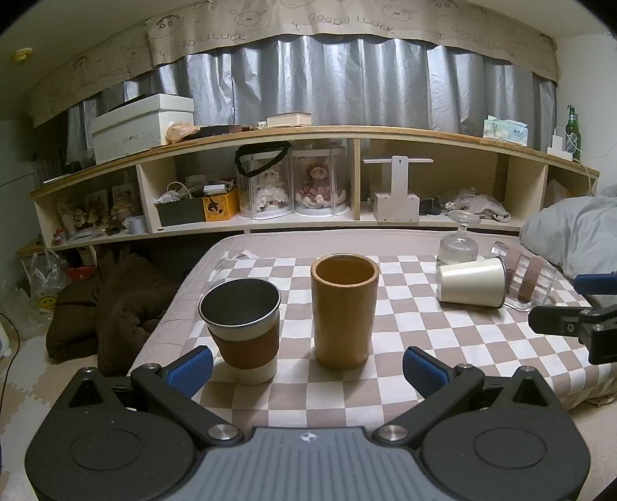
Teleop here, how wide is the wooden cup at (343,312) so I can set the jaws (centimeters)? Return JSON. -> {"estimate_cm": 7}
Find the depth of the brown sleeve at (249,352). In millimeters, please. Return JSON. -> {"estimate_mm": 280}
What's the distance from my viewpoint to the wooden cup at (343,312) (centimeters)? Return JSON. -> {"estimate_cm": 29}
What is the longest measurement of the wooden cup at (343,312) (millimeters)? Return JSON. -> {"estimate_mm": 136}
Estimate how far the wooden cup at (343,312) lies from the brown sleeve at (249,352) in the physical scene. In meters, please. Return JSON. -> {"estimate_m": 0.10}
